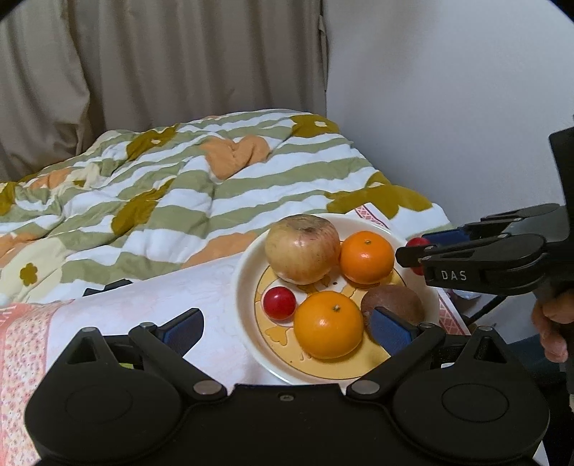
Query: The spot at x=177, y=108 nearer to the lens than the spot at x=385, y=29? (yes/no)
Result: no
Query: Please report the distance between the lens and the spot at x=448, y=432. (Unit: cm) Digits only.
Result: 3.9
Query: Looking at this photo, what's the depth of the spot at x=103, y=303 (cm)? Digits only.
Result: 26.5
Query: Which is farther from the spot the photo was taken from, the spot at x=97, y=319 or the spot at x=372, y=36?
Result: spot at x=372, y=36
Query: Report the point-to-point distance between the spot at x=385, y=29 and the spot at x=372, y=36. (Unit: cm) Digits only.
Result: 7.4
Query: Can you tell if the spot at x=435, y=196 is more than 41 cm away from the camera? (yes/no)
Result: yes
